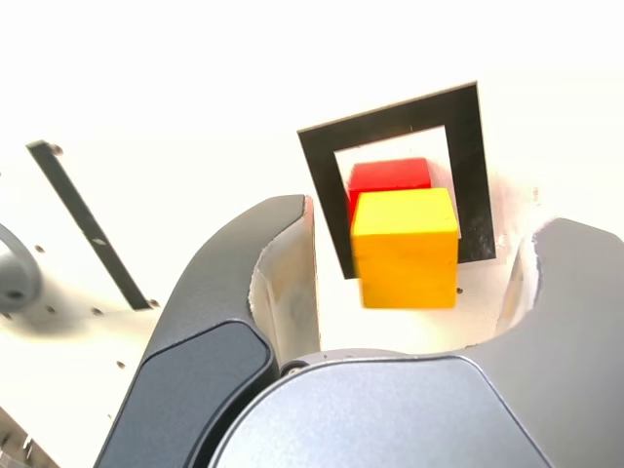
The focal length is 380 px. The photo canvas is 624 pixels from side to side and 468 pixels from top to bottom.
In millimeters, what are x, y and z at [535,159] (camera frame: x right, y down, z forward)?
(121, -40, 201)

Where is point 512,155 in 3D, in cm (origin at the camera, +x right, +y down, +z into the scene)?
(10.9, -4.2, 20.3)

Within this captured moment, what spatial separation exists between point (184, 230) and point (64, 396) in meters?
0.301

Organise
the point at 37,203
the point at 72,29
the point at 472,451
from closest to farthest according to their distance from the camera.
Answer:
the point at 472,451 → the point at 72,29 → the point at 37,203

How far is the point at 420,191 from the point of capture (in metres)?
0.174

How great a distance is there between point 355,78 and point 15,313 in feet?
1.255

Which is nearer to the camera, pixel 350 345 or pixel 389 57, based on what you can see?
pixel 389 57

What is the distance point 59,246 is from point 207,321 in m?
0.295

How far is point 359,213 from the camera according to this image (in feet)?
0.548

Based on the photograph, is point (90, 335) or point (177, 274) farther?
point (90, 335)

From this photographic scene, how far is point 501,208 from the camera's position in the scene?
0.218 meters

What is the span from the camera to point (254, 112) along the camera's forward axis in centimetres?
22.0

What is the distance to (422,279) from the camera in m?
0.157

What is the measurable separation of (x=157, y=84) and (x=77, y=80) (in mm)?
54

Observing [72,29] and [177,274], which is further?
[177,274]

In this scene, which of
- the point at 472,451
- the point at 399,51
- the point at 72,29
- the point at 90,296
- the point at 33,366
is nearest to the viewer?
the point at 472,451

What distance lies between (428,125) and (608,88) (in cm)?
8.3

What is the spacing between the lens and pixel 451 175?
0.215 metres

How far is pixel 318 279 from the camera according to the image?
27.0cm

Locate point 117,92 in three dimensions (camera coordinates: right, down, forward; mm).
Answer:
(-117, -87, 231)

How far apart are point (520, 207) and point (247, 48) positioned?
17.6 cm

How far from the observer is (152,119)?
23.5 centimetres

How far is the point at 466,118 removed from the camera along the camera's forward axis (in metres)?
0.199
